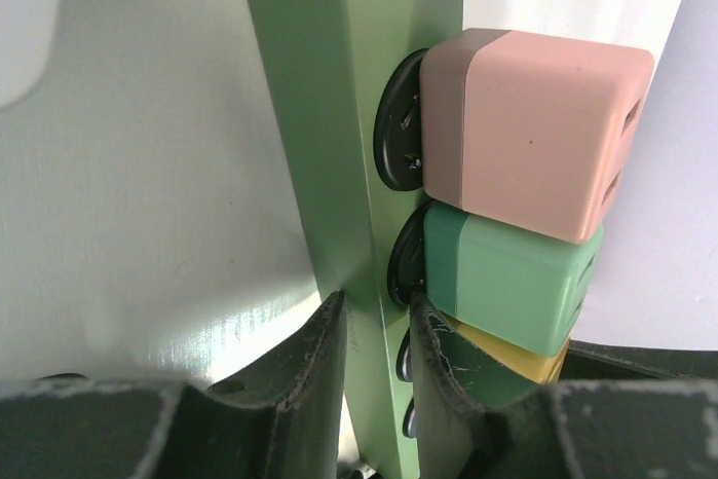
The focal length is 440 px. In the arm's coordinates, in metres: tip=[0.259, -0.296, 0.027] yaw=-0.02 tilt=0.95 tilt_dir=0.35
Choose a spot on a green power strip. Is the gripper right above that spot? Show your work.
Green power strip: at (327, 154)
Going straight down, the gripper lands at: (377, 301)
Gap right in the picture ≈ -0.015 m
Gap up in the picture ≈ 0.056 m
Picture right, in the arm's axes = (cos(yaw), sin(yaw)) = (cos(-0.02), sin(-0.02)) = (1.000, -0.020)
Picture up, in the arm's axes = (-sin(yaw), cos(yaw)) = (0.020, 1.000)
Move = gap right × picture right + gap up × picture up = -0.015 × (1.000, -0.020) + 0.056 × (0.020, 1.000) = (-0.014, 0.056) m
New position = tip + move = (0.259, -0.296) + (-0.014, 0.056) = (0.245, -0.240) m
Length of the move = √((-0.014)² + 0.056²) = 0.058 m
Lined up (within 0.02 m)? 0.058 ≥ 0.02, so no
